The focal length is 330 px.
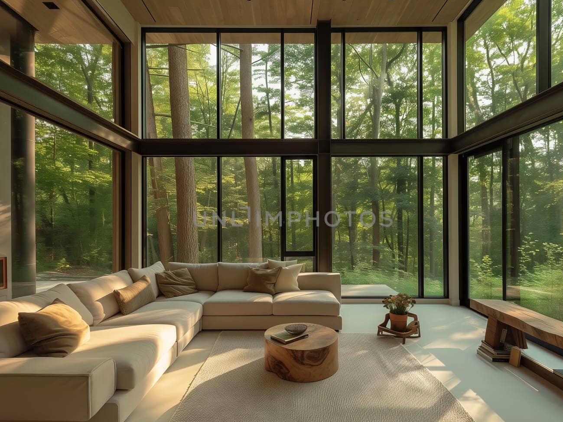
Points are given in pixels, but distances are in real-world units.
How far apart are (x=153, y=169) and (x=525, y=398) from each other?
18.6ft

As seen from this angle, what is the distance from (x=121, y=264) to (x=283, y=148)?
10.7 ft

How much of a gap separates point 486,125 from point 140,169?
5.34m

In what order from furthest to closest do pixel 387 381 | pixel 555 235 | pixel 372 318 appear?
pixel 372 318 → pixel 555 235 → pixel 387 381

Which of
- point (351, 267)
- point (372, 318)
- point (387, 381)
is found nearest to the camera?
point (387, 381)

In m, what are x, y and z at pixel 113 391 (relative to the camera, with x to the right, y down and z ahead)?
(-1.12, 1.20, 2.19)

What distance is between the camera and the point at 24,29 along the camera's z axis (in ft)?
11.0

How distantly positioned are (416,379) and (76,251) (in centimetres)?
403

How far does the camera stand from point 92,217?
443cm

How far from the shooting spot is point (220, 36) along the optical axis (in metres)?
5.68

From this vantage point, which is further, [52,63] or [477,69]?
[477,69]

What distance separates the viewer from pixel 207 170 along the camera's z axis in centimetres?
563

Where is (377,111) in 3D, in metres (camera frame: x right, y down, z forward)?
(1.67, -1.72, 5.63)

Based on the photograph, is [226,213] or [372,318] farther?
[226,213]

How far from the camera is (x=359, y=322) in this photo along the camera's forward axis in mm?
4488

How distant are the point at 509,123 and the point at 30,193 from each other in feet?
17.9

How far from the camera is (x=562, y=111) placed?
127 inches

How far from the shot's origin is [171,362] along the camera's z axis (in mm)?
3210

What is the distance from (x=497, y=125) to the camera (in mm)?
4176

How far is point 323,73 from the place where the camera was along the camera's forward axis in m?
5.48

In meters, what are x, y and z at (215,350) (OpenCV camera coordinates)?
(-0.71, 1.51, 3.51)

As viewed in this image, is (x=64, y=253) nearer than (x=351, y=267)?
Yes

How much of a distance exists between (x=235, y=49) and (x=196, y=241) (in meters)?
3.37
